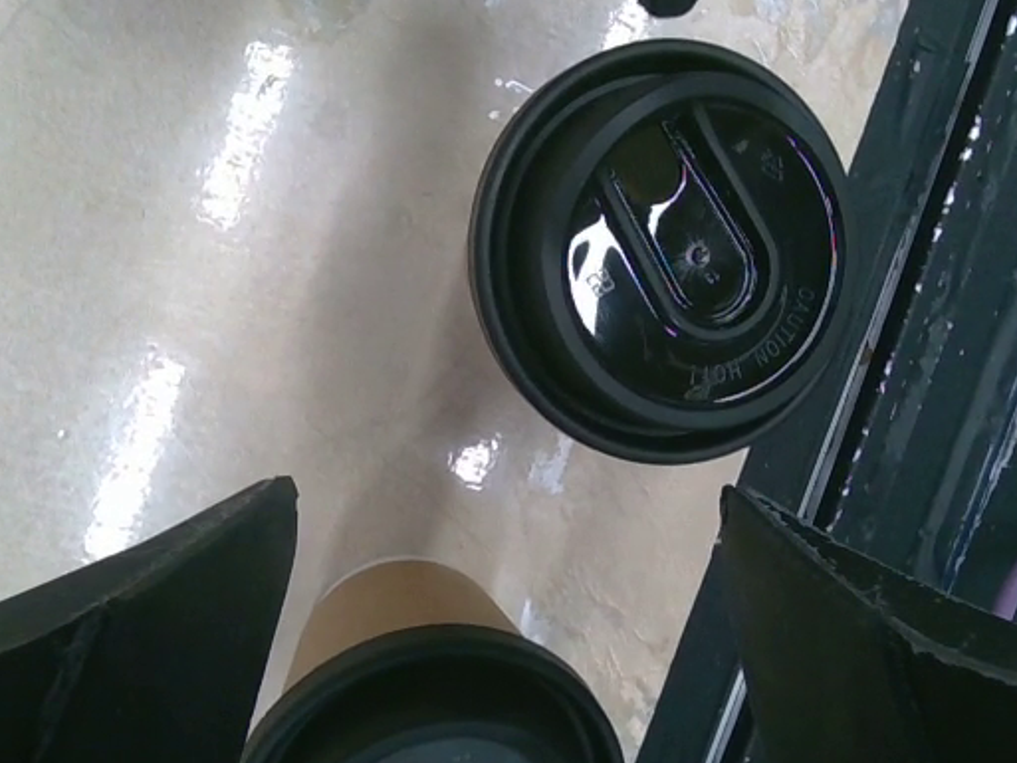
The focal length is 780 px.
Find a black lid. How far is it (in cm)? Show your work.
Location: (661, 228)
Endpoints: (659, 42), (659, 460)
Size in the image = 460 - 42 = 418 px
Physical size: about 8.6 cm
Depth = focal length * physical size / size in the image = 780 * 8.6 / 418 = 16.0 cm
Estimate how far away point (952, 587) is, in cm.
30.5
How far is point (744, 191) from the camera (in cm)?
15.3
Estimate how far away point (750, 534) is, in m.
0.129
